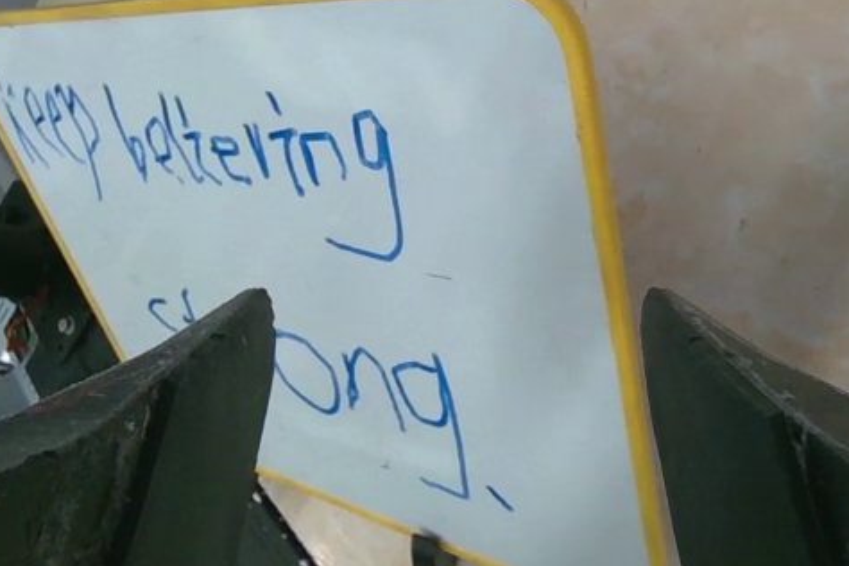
Q: How far is it, along the gripper's heading, from the fingertips to the whiteboard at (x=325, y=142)?
Options: 3.9 centimetres | 11.3 centimetres | 6.6 centimetres | 2.3 centimetres
A: 11.3 centimetres
Q: Is the target, the whiteboard, left or right of where the fingers are?
Options: left | right
A: left
